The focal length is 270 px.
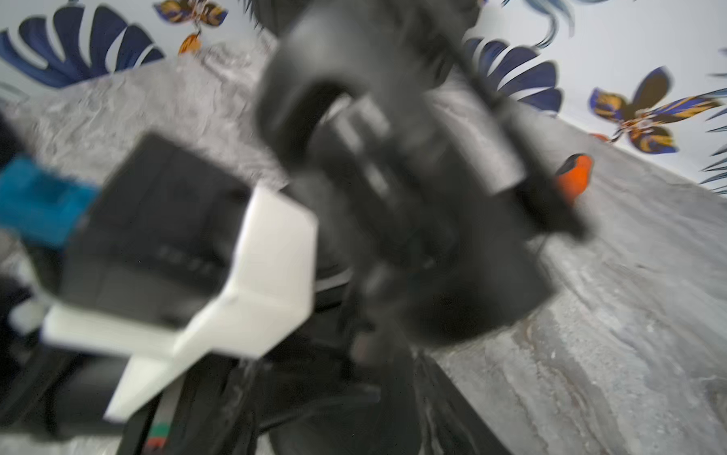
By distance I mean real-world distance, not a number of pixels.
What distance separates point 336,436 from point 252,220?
183mm

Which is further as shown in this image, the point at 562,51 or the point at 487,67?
the point at 487,67

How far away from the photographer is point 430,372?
0.086 meters

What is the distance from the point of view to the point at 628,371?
0.254 metres

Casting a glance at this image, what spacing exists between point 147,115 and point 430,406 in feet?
1.523

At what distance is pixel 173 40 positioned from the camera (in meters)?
0.495

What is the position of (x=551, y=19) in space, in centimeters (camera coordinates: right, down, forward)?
(29.5, -30.6, 44.4)

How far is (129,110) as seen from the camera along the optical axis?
353mm

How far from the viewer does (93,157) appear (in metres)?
0.299

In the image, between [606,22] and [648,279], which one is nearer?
[648,279]

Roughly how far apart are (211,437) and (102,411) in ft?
0.241

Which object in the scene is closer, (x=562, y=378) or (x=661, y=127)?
(x=562, y=378)

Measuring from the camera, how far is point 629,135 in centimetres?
46.4

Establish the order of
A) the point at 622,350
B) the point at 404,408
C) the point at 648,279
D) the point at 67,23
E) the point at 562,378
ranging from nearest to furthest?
the point at 404,408 → the point at 562,378 → the point at 622,350 → the point at 648,279 → the point at 67,23

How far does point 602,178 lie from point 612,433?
0.319 meters

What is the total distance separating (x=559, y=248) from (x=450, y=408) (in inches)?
12.52

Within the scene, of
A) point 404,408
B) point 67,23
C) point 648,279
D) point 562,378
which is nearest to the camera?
point 404,408

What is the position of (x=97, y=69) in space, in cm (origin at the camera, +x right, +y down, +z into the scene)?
(-46.0, -25.4, 42.7)

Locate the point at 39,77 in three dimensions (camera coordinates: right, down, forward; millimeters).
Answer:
(-507, -219, 379)

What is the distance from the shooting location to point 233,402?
70 mm

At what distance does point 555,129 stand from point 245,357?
1.829ft

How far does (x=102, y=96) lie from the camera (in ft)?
1.192

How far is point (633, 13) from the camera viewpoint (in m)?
0.391
